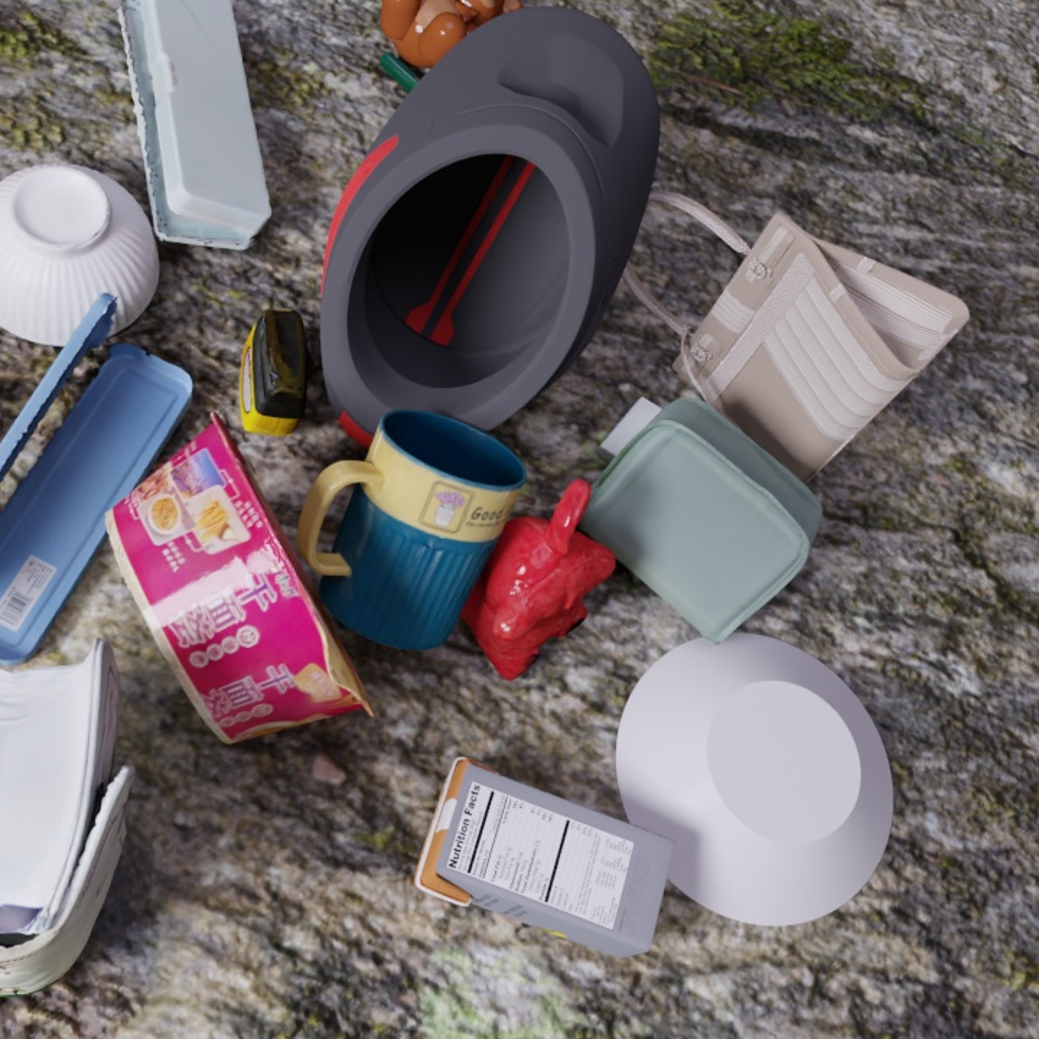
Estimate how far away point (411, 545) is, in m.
0.661
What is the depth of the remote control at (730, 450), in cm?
83.9
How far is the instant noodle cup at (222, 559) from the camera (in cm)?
68.8
